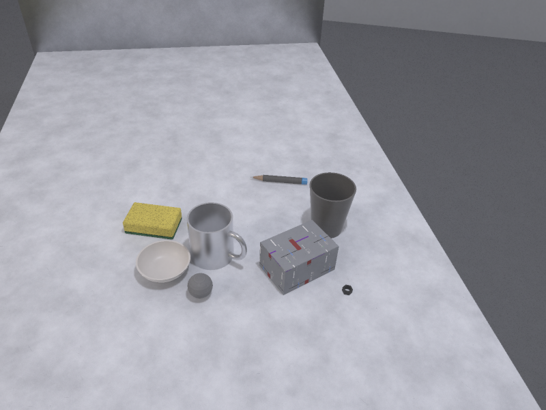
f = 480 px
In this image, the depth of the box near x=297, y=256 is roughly 814 mm.
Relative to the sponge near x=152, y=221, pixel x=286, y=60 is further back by 639 mm.
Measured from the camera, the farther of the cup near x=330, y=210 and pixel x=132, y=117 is pixel x=132, y=117.
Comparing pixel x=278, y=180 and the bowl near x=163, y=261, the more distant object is pixel x=278, y=180.
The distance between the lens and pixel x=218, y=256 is 848 mm.
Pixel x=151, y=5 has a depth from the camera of 1498 mm.
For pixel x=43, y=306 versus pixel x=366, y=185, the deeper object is pixel x=366, y=185.
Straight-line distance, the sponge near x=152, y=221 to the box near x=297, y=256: 298 mm.
